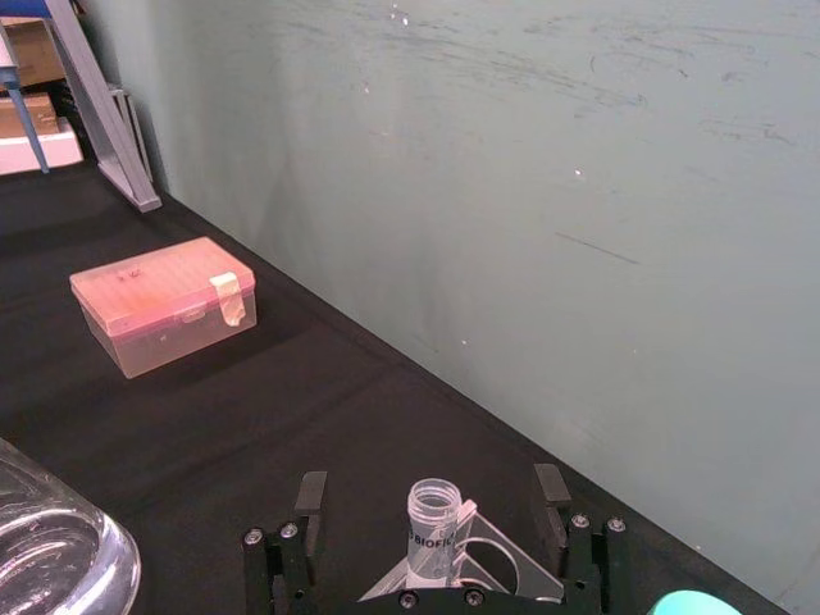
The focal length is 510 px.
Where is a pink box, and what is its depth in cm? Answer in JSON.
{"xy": [164, 304], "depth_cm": 36.5}
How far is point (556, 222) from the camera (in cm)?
66.6
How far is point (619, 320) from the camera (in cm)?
65.6
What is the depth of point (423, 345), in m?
0.971
